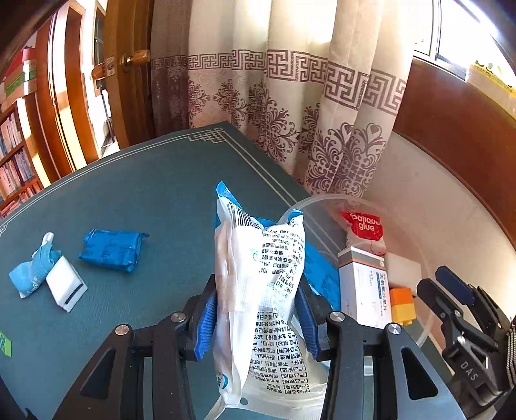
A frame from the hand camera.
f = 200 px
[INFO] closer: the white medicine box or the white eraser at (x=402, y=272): the white medicine box
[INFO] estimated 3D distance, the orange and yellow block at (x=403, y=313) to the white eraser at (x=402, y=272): 5 centimeters
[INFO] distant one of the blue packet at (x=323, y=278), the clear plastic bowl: the clear plastic bowl
